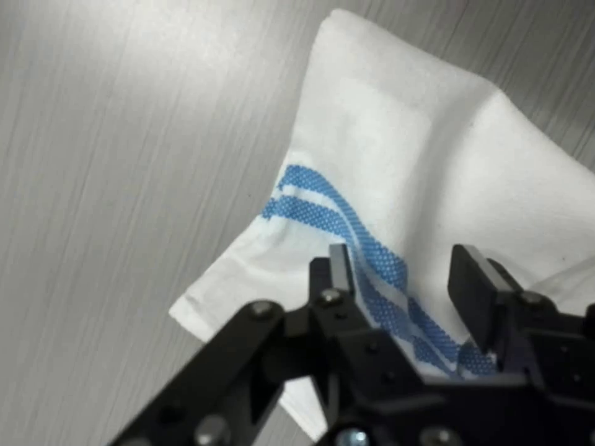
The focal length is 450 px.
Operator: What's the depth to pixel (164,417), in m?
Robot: approx. 0.084 meters
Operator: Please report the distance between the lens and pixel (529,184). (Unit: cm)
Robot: approx. 17.2 centimeters
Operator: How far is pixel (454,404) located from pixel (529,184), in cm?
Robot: approx. 12.0 centimeters
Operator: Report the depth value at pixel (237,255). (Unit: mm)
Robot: approx. 215 millimeters
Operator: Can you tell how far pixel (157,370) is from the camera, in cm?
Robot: approx. 24.6 centimeters
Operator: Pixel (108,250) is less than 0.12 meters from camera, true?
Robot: no
